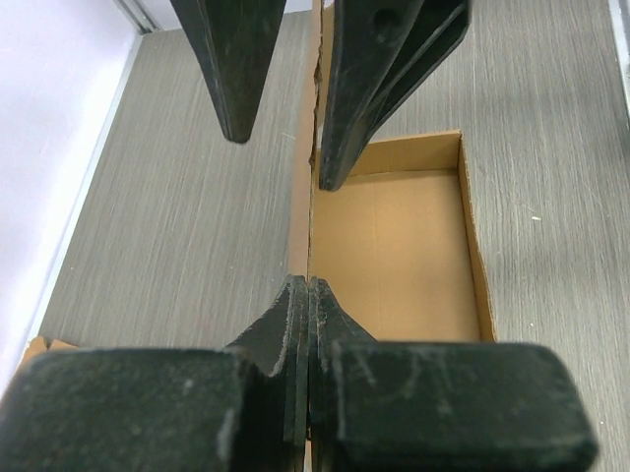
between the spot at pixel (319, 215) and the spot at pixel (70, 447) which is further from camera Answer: spot at pixel (319, 215)
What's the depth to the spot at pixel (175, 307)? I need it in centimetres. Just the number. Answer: 47.0
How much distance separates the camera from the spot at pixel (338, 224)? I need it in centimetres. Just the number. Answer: 45.0
